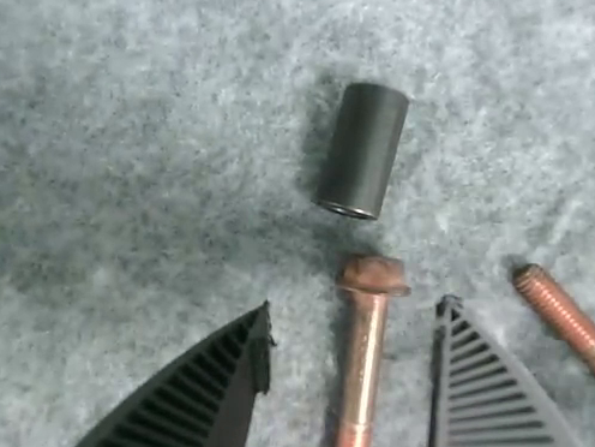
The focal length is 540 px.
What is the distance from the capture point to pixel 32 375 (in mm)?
147

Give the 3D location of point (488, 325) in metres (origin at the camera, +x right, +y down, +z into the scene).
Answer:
(0.055, 0.029, 0.155)

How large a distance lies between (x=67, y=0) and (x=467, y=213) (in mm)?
130

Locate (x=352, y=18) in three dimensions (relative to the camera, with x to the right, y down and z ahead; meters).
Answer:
(0.016, -0.060, 0.161)

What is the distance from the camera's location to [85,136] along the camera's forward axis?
0.153 meters

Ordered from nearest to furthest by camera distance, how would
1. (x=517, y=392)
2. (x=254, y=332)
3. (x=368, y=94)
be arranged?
(x=517, y=392) → (x=254, y=332) → (x=368, y=94)

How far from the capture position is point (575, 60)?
6.45 inches

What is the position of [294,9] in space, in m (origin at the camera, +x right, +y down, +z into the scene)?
(-0.001, -0.062, 0.161)

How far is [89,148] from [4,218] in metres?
0.030

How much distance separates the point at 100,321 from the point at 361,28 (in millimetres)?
113

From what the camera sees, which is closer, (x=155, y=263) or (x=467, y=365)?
(x=467, y=365)

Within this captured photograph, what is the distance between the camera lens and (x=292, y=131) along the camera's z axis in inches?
6.18

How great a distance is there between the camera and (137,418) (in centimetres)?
9.2

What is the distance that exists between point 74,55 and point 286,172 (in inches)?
2.70

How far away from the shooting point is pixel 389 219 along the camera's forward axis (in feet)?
0.512

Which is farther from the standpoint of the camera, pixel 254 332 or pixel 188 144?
pixel 188 144

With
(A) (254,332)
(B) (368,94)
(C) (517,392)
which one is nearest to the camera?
(C) (517,392)

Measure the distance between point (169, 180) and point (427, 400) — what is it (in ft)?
0.315

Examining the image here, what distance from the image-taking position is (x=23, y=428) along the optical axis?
14.6cm

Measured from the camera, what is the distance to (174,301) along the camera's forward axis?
0.151 m

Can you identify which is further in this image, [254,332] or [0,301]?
[0,301]

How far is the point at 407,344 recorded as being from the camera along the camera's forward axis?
0.502 ft

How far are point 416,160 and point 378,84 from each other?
25mm
